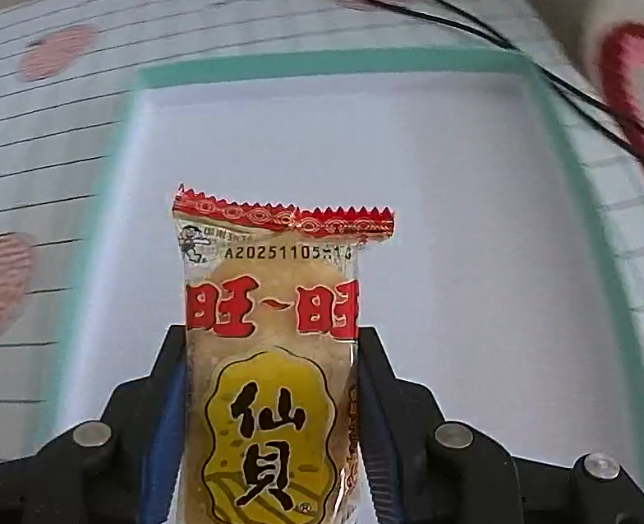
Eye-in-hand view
Relative to the camera, the surface at (x=536, y=136) sits at a depth of two hundred fifty-one millimetres.
The extra depth of the surface at (x=227, y=17) over the surface at (x=274, y=120) is sixty-seven millimetres.
The surface at (x=133, y=424) has a depth from the camera of seventy-eight millimetres.
